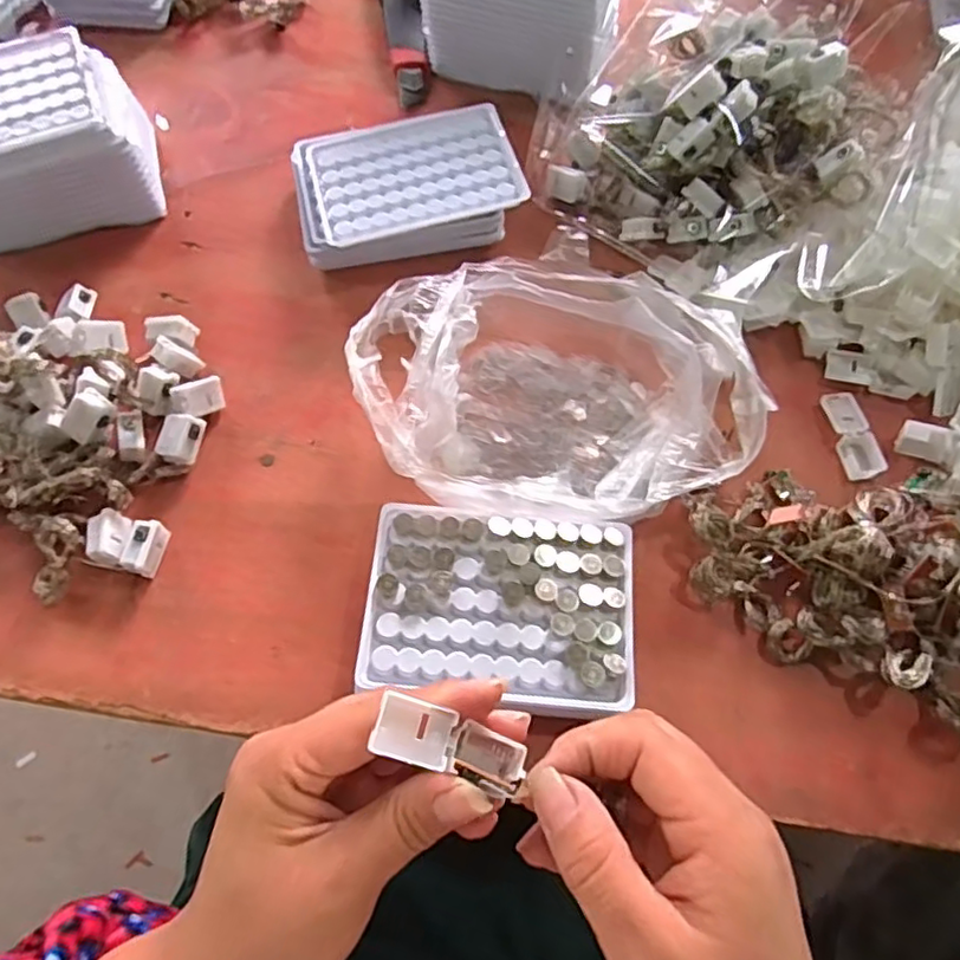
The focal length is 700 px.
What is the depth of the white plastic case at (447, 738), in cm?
23.5
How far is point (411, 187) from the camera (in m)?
0.447
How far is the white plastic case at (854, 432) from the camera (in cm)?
41.4
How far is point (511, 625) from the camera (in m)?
0.339
